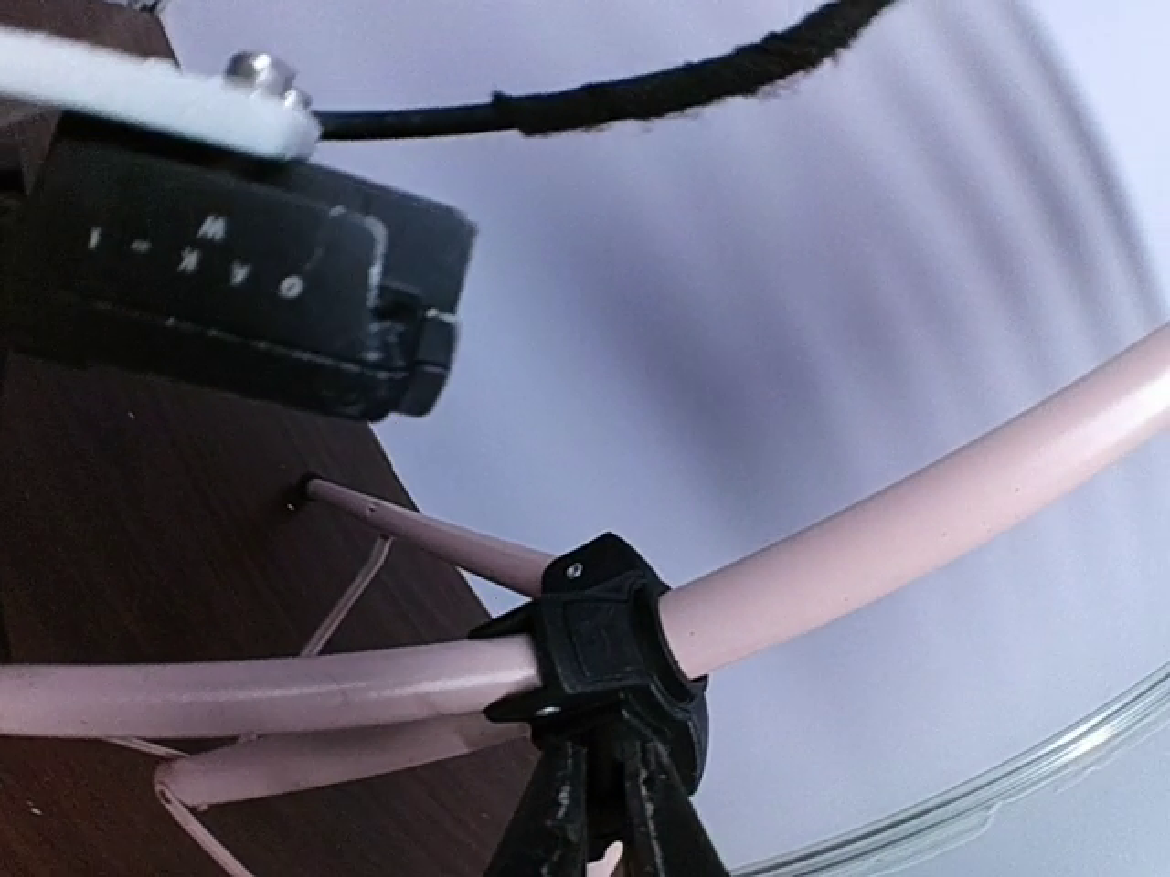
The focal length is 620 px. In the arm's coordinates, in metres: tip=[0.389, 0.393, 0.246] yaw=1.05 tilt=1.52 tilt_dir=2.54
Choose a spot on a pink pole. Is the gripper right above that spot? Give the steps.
Pink pole: pixel (953, 507)
Going straight down, the gripper lands at: (603, 767)
Gap right in the picture ≈ 0.004 m
Gap up in the picture ≈ 0.023 m
Picture right, in the arm's axes = (cos(yaw), sin(yaw)) = (cos(1.05), sin(1.05)) = (0.498, 0.867)
Picture up, in the arm's axes = (-sin(yaw), cos(yaw)) = (-0.867, 0.498)
Move = gap right * picture right + gap up * picture up = 0.004 * (0.498, 0.867) + 0.023 * (-0.867, 0.498) = (-0.018, 0.015) m
Goal = tip + move = (0.389, 0.393) + (-0.018, 0.015) = (0.371, 0.408) m
Distance to move = sqrt((-0.018)^2 + 0.015^2) = 0.023 m
Lined up (within 0.02 m)? 0.023 >= 0.02, so no
